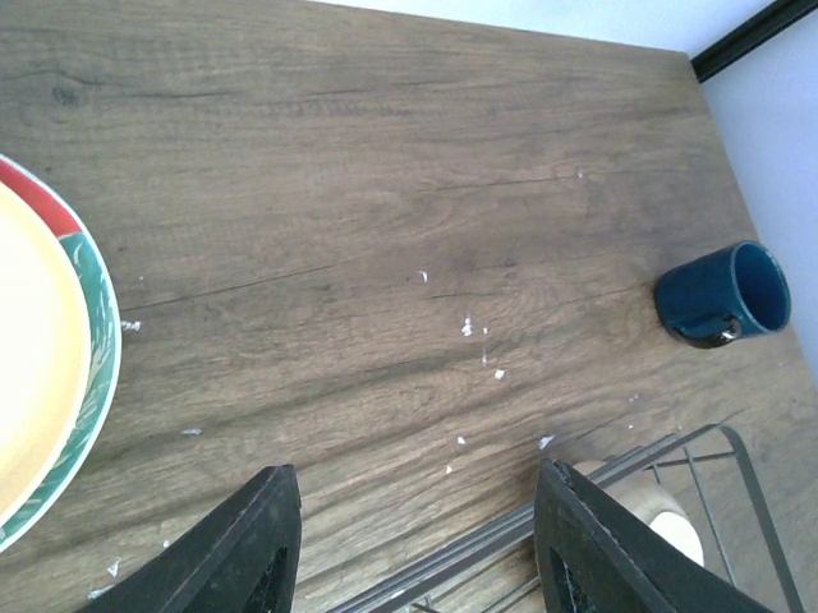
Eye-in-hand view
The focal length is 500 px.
Relative to the gripper, the dark blue mug is on the right.
The Euclidean distance from the gripper fingertips to the orange-yellow plate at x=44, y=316 is 22.9 centimetres.
Counting only the direction the gripper points, the dark blue mug is ahead of the jaw tips by 33.6 centimetres.
